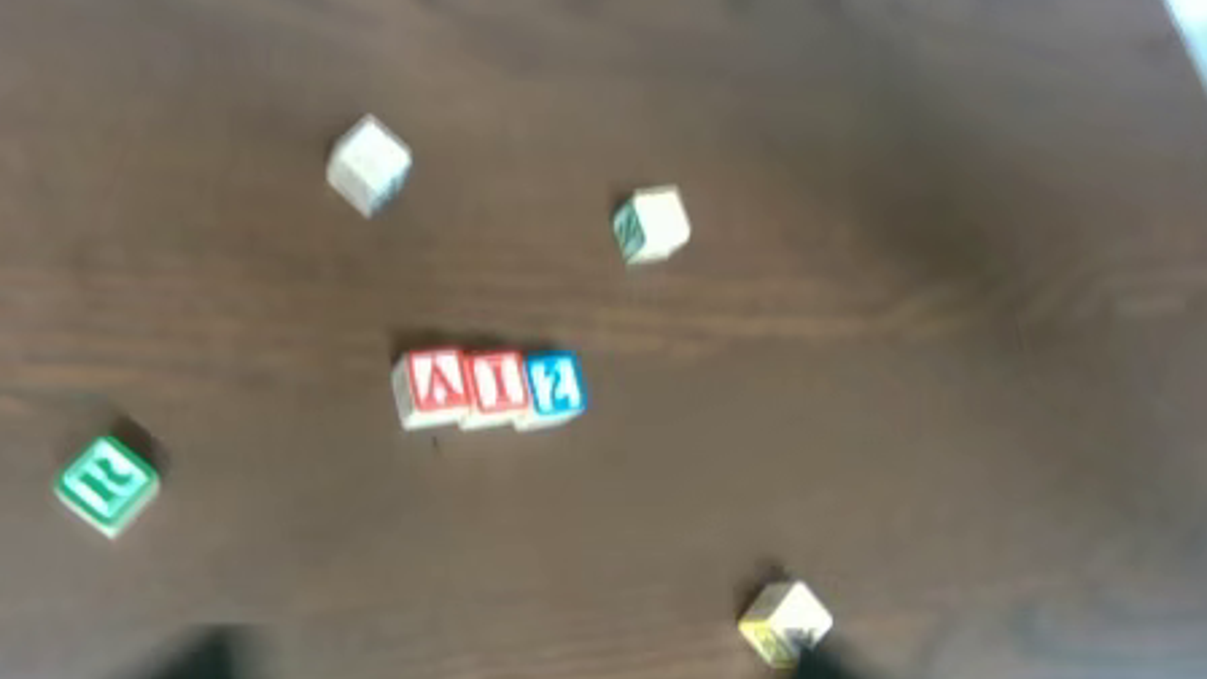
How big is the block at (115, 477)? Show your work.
True span ≈ 3.2 cm
Opposite edges: (79, 514), (138, 455)
Apparent span = √((138 − 79)² + (514 − 455)²) = 83 px
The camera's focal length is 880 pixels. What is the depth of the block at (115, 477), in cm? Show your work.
Depth = focal length × true span / apparent span = 880 × 3.2 / 83 = 33.9 cm
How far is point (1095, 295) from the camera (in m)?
0.67
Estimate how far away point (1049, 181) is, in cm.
69.4
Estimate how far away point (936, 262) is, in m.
0.62
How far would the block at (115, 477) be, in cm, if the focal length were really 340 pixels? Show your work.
Depth = focal length × true span / apparent span = 340 × 3.2 / 83 = 13.1 cm
